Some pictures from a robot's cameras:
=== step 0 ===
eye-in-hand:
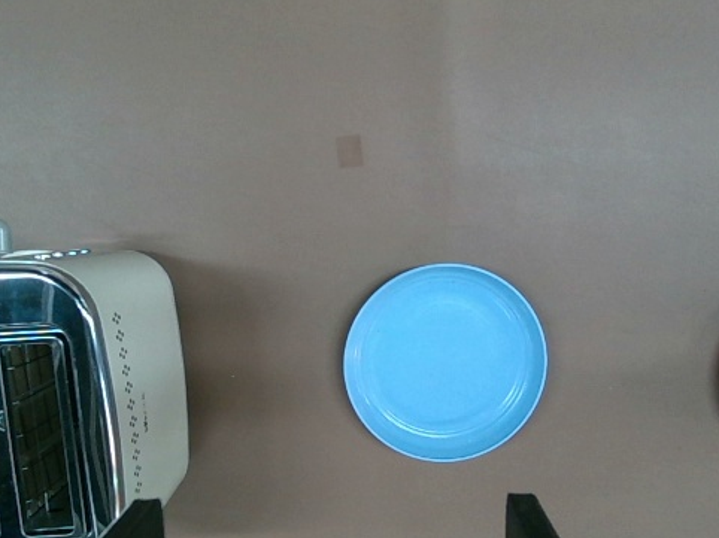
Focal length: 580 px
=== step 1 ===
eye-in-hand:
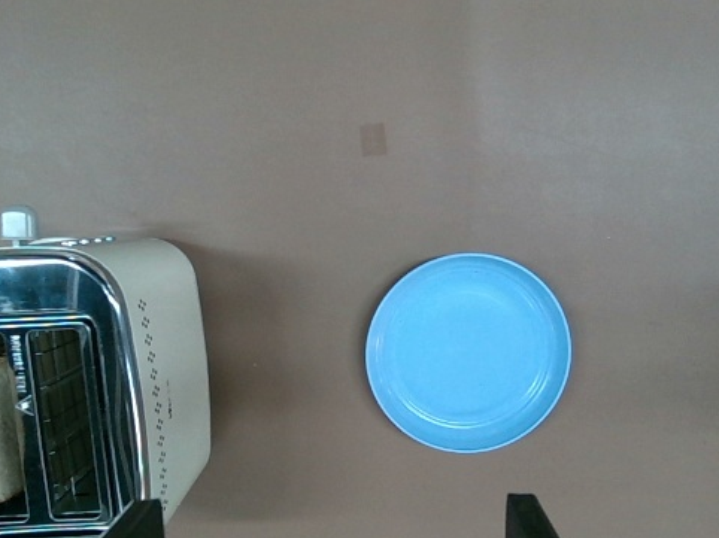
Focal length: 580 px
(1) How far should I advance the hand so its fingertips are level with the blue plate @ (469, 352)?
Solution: 40.8 cm.
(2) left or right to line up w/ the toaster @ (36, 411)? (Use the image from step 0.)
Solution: Left.
